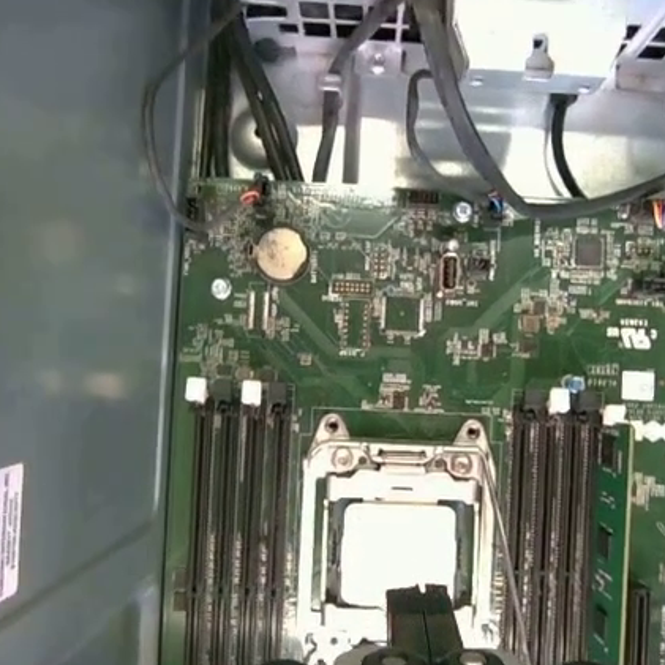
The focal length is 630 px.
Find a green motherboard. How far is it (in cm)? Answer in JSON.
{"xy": [413, 367], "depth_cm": 24.9}
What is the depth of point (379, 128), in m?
0.266
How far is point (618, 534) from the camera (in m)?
0.222
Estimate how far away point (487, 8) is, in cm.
17.1
